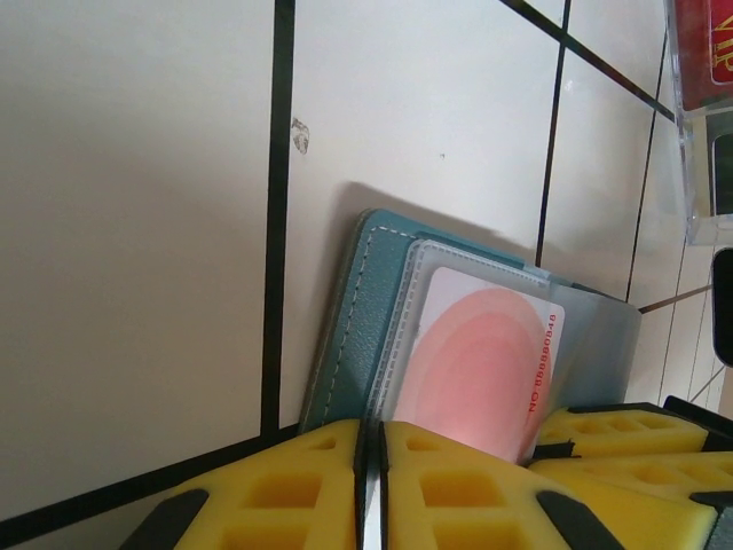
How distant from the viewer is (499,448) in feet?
0.39

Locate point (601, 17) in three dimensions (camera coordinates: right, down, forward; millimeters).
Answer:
(81, -89, 153)

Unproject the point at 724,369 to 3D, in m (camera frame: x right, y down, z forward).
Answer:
(0.397, 0.101, 0.494)

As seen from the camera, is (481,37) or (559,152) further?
(559,152)

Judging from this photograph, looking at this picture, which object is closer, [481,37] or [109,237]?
[109,237]

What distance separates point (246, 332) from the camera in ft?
0.26

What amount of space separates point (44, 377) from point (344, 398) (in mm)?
50

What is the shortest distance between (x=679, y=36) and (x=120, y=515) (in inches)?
10.47

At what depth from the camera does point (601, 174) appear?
0.572ft

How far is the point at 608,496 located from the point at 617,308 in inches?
3.11

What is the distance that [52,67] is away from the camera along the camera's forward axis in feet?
0.18

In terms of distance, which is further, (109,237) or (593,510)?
(593,510)

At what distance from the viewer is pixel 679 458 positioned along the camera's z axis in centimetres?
12.1

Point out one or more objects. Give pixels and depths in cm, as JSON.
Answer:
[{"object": "pale pink-white plastic card", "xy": [475, 367], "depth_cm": 10.9}]

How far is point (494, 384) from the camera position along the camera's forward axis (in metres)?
0.12

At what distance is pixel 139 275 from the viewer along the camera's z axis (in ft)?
0.21

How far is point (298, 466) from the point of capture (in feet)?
0.23

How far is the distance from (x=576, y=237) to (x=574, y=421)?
0.215ft
